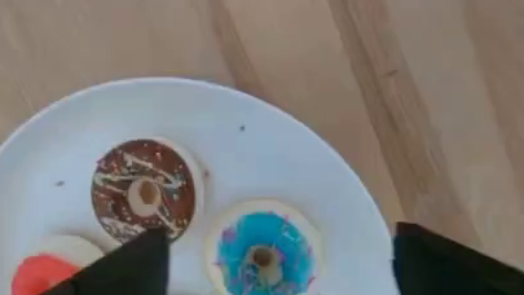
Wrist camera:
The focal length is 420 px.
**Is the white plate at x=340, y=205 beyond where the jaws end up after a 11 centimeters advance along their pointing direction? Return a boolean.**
False

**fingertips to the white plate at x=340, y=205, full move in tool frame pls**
Move 3.2 centimeters to the right, 2.1 centimeters down and 6.1 centimeters forward.

